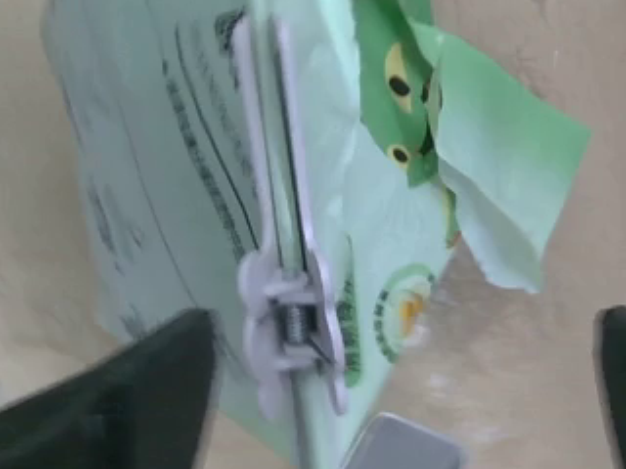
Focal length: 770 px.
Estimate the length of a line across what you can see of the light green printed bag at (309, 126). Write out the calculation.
Physical size ≈ 15.5 cm
Opposite edges: (95, 254), (456, 39)
Size in pixels = sqrt((456 - 95)^2 + (254 - 39)^2) = 420 px
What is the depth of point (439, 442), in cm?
38.1
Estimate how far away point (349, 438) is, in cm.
27.0
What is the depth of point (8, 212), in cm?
33.5
